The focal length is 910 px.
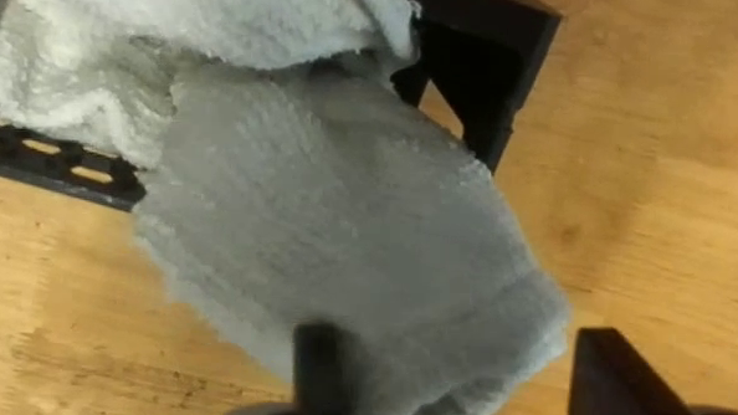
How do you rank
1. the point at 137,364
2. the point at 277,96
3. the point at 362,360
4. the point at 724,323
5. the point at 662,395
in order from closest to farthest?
the point at 662,395, the point at 362,360, the point at 277,96, the point at 137,364, the point at 724,323

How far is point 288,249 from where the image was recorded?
0.565ft

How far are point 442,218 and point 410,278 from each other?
15 millimetres

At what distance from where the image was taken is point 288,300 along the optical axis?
0.170 metres

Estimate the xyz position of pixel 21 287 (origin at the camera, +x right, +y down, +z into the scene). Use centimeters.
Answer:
(-14.7, 3.4, 37.5)

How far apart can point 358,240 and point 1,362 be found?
0.276 metres

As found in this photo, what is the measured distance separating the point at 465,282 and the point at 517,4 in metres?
0.082

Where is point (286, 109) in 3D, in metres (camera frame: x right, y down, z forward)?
(-0.017, -0.020, 0.184)

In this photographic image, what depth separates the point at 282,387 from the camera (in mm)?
411

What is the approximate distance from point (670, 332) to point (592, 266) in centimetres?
5.3

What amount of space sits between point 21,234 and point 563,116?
22.6 cm

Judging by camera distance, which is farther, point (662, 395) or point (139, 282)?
point (139, 282)

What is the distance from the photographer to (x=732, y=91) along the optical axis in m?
0.382

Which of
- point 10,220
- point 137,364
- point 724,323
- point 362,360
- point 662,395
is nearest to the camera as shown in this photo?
point 662,395

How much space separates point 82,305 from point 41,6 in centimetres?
20.1

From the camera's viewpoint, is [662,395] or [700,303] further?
[700,303]

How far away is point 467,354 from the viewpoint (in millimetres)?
163

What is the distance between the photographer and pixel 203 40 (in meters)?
0.186

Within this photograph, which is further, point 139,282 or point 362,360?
point 139,282

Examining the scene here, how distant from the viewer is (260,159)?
0.180 m

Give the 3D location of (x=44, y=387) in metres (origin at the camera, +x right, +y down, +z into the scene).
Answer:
(-0.146, 0.080, 0.394)

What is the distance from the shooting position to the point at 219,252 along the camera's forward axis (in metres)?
0.177

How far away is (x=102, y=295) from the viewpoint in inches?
14.99
